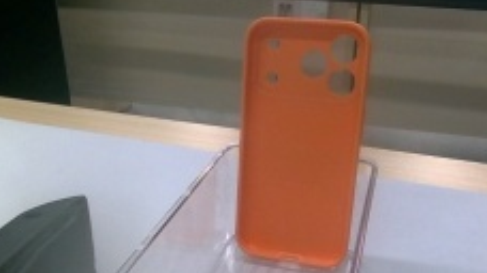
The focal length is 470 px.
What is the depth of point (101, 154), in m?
0.45
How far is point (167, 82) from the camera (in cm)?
162.4
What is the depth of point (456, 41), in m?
1.35
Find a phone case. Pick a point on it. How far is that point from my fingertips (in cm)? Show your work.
Where the fingertips would meet: at (309, 215), depth ≈ 11.2 cm
Phone case: at (306, 54), depth ≈ 27.7 cm
Forward = object depth − fingertip depth = 27.7 − 11.2 = 16.5 cm
Right of the fingertips ≈ 1.2 cm
Down from the fingertips ≈ -8.5 cm
Total distance = √(forward² + right² + down²) = √(16.5² + 1.2² + (-8.5)²) = 18.6 cm
